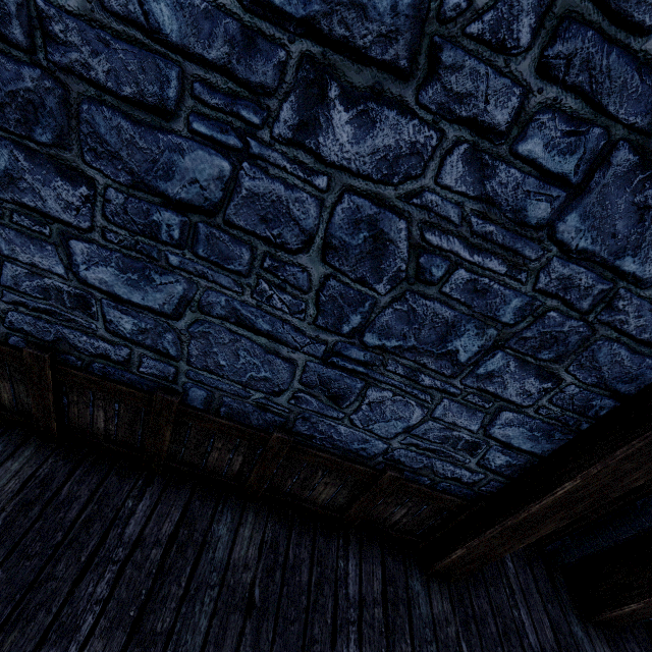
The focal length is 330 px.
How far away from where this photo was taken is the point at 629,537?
11.9 ft

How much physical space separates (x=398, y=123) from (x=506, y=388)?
1.78 metres

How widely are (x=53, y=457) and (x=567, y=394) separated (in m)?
4.11

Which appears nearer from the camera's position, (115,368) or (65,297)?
(65,297)

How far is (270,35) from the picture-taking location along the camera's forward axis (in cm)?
131

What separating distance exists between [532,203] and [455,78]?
665 mm

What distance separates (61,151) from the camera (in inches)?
63.7

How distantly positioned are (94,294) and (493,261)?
2405 millimetres

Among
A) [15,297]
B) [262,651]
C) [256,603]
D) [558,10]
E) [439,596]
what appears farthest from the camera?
[439,596]

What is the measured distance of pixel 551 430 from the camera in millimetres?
2404

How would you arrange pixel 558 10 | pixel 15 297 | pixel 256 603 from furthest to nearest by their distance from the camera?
pixel 256 603, pixel 15 297, pixel 558 10

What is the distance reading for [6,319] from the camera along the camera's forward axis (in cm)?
226

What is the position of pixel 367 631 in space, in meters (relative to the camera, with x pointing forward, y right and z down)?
(2.79, 0.35, 2.61)

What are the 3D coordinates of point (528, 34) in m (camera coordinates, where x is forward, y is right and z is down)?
(1.24, 0.77, -1.11)

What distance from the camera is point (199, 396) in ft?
8.31

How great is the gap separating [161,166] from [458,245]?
5.12 ft

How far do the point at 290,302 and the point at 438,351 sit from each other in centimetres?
100

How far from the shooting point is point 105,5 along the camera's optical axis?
1300 mm

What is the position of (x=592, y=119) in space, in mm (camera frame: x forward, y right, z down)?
(1367, 1117, -865)

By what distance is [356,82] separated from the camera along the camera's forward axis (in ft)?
4.48

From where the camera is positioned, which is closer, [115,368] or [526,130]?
[526,130]

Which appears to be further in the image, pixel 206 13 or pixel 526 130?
pixel 526 130

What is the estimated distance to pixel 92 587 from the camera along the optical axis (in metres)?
2.34
